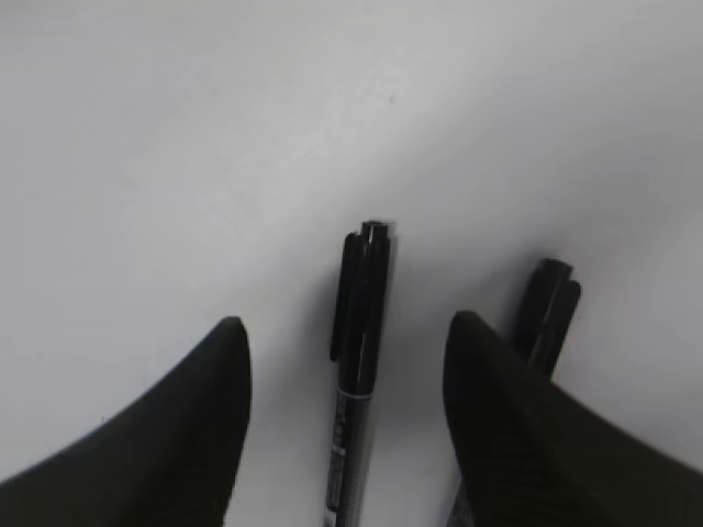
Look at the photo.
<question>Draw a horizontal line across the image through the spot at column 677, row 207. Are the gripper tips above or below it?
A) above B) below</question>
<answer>B</answer>
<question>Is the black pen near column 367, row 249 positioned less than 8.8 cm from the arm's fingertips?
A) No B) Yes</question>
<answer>B</answer>
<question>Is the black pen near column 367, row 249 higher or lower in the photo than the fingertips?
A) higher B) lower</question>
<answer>A</answer>
